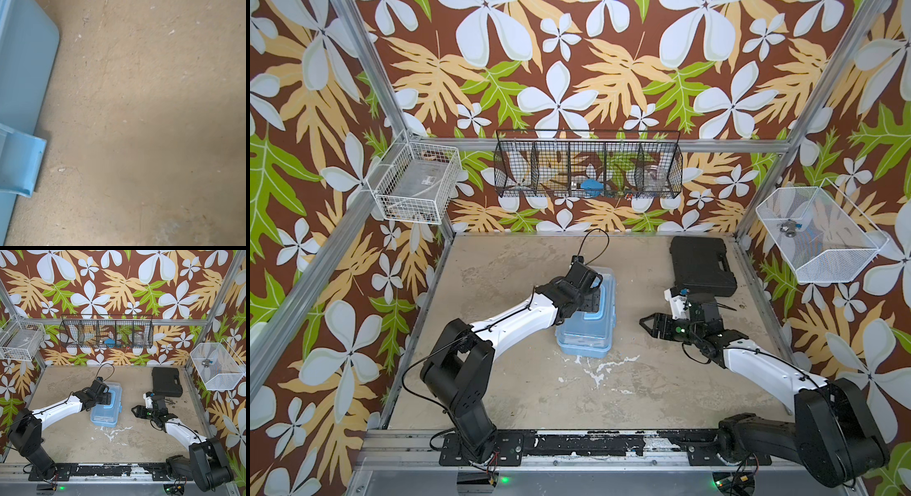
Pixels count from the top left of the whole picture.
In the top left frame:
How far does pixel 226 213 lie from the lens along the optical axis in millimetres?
157

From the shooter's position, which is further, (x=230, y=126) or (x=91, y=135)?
(x=91, y=135)

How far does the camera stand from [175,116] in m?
0.183

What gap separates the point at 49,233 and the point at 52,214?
0.014m

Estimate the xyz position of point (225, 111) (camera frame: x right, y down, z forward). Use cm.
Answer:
(5.7, -0.5, 17.4)

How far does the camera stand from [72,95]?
0.217m

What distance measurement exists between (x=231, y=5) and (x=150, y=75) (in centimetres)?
5.9

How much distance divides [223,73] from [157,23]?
6.0 centimetres

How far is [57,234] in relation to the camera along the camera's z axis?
0.611 feet

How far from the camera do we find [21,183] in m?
0.191

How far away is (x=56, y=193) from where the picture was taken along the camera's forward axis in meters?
0.197

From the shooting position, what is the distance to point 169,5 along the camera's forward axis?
8.20 inches

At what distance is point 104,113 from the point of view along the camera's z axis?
0.202 metres

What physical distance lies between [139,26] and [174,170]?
0.106m

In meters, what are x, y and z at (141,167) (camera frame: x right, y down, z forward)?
(0.011, 0.029, 0.180)

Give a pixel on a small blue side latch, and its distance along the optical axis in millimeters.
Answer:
(2, 162), 172 millimeters

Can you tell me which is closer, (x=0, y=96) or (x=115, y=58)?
(x=0, y=96)
